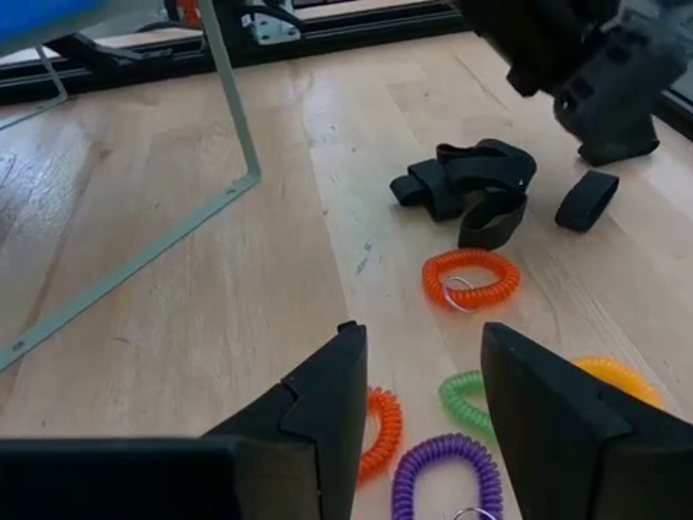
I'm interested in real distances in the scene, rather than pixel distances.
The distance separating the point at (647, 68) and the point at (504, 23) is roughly 8.1 centimeters.
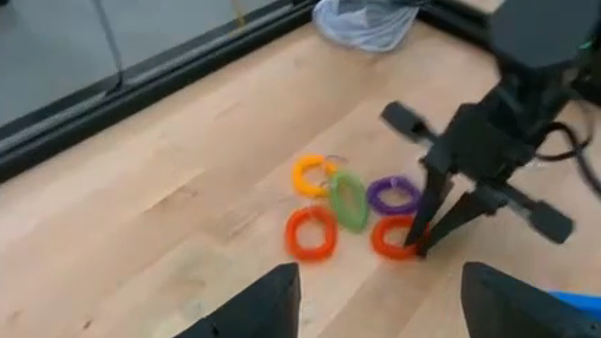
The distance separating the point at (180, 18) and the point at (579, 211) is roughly 214.6 centimeters.
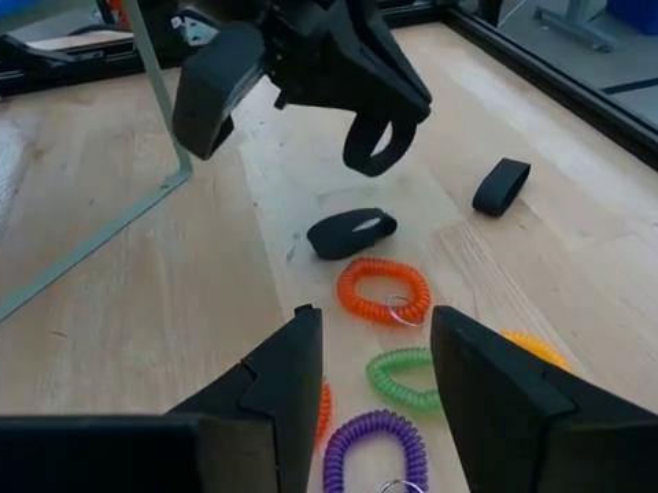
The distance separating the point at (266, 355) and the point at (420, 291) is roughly 19.6 centimeters.
